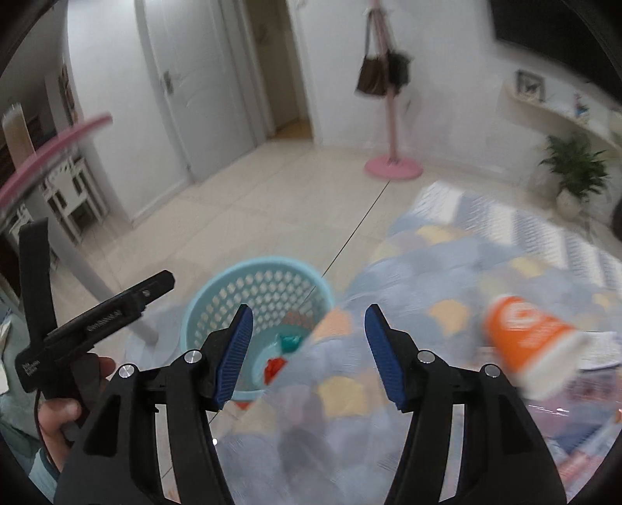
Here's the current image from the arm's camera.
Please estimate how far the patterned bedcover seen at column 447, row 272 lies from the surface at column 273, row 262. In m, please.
0.30 m.
